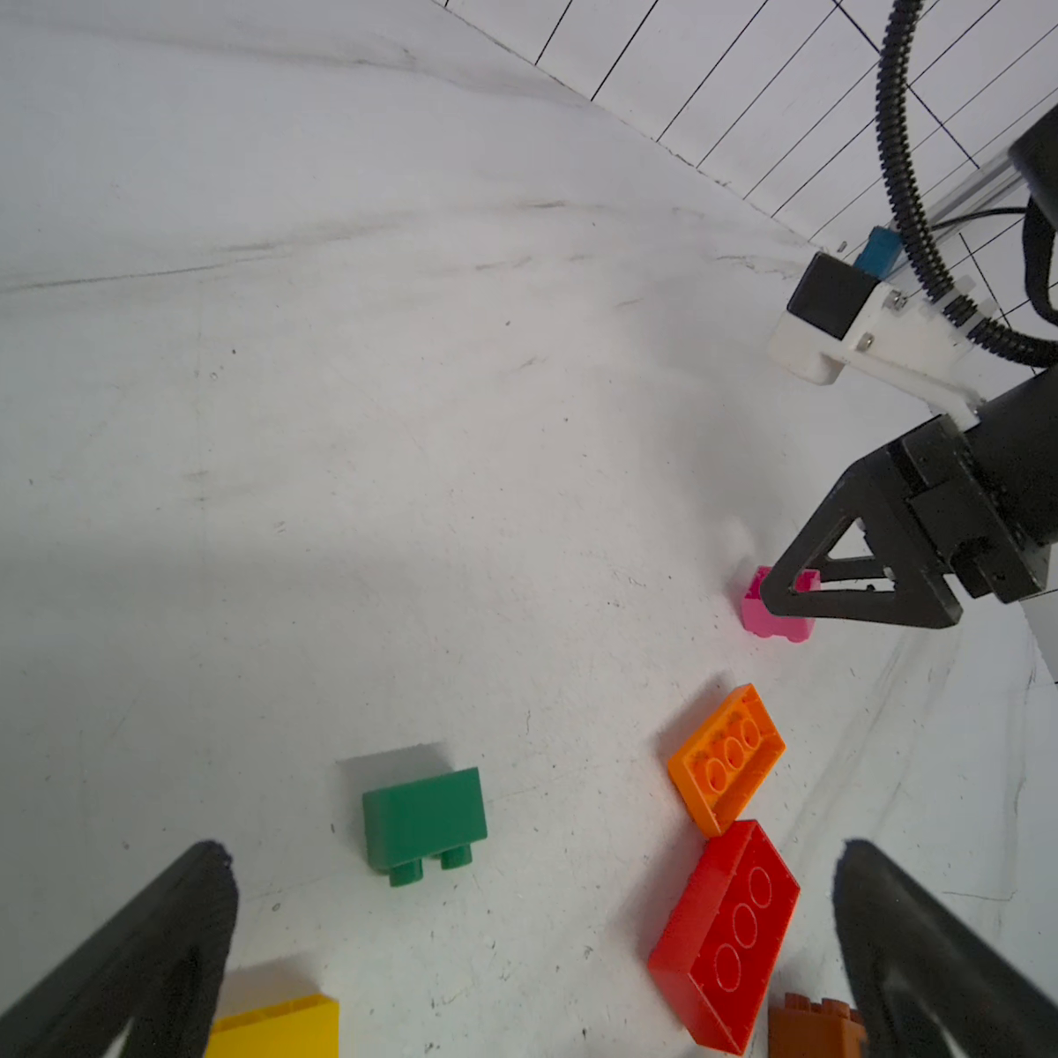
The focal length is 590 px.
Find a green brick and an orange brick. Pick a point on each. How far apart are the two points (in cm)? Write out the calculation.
Green brick: pixel (425, 817), depth ≈ 16.7 cm
Orange brick: pixel (719, 769), depth ≈ 24.9 cm
Difference across the image ≈ 11.0 cm
Depth difference = 24.9 - 16.7 = 8.2 cm
Total distance = √(difference across the image² + depth difference²) = √(11.0² + 8.2²) = 13.7 cm
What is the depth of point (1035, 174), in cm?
18.4
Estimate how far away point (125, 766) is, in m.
0.144
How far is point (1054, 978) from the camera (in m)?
0.365
